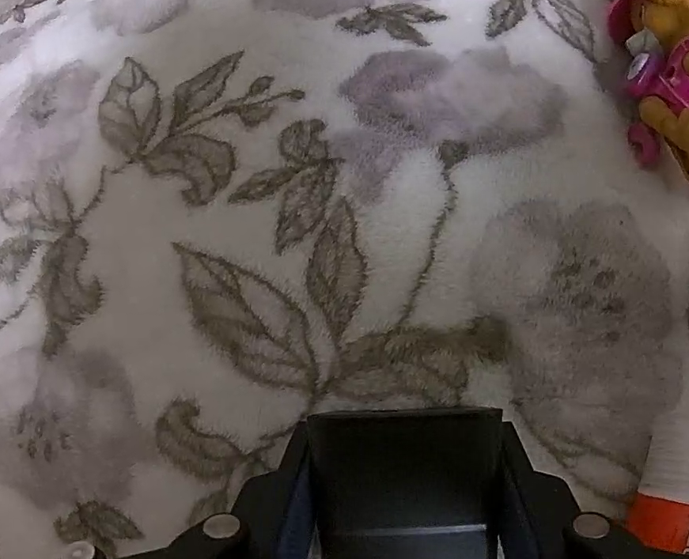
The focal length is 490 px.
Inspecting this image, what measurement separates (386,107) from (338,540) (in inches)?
4.86

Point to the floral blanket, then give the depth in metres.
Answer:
(165,164), 0.151 metres

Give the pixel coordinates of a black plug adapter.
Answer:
(406,512)

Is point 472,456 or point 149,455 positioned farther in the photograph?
point 149,455

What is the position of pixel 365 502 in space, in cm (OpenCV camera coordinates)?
(0.4, 4.8, 9.6)

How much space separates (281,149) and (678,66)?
12.6 centimetres

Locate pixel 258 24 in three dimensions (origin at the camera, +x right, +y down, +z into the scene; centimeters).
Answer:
(-3.4, -9.6, 16.3)

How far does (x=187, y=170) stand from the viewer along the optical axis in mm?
150

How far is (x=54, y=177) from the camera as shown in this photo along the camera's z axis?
0.515 feet

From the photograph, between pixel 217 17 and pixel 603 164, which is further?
pixel 217 17

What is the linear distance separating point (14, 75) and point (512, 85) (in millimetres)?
215

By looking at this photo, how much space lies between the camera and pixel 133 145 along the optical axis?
0.509 ft

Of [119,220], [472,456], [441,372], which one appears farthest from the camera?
[119,220]

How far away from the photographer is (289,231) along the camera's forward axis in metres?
0.140

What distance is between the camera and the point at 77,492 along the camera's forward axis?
12.8 cm

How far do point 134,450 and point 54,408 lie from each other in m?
0.035

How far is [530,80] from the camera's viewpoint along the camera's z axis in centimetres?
14.4

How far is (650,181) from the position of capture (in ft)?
0.429

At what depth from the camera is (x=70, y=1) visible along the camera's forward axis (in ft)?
0.615
